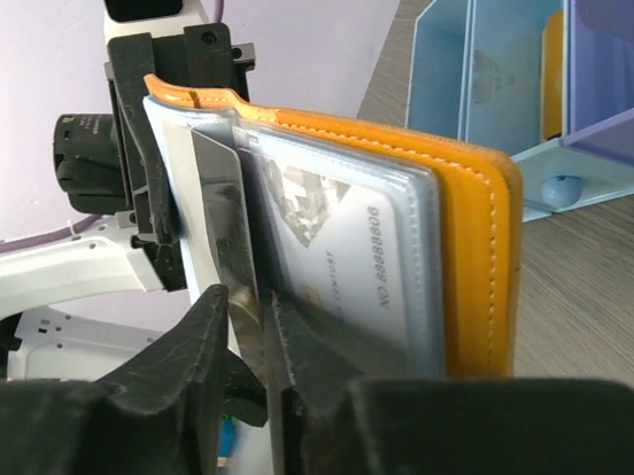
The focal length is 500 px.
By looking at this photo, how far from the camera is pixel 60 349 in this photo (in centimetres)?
43.4

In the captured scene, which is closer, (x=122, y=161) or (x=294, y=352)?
(x=294, y=352)

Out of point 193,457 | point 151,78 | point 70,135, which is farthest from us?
point 70,135

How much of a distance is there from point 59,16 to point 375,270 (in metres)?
0.67

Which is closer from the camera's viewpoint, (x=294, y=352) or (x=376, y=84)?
(x=294, y=352)

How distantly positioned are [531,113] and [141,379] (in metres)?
0.32

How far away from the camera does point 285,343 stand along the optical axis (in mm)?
97

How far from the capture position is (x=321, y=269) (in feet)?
0.41

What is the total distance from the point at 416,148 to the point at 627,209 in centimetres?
24.6

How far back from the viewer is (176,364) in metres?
0.08

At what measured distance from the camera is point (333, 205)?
0.11m

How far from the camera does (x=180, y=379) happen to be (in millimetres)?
76

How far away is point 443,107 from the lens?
1.308ft

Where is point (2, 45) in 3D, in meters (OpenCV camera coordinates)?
(-0.409, -0.252, 0.599)

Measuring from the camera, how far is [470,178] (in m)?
0.09

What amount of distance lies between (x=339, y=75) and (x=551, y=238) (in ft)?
1.53

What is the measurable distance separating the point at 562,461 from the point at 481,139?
30.6 cm

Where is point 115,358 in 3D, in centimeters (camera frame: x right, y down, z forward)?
(-19.6, 11.8, 46.2)

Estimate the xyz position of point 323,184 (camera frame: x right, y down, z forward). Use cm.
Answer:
(0.1, -1.2, 11.1)

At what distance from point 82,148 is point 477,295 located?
0.28 meters

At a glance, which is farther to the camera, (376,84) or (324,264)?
(376,84)

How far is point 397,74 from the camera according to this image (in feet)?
1.92

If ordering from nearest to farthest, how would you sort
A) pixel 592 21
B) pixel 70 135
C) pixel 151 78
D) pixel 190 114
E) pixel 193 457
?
pixel 193 457 → pixel 190 114 → pixel 151 78 → pixel 592 21 → pixel 70 135
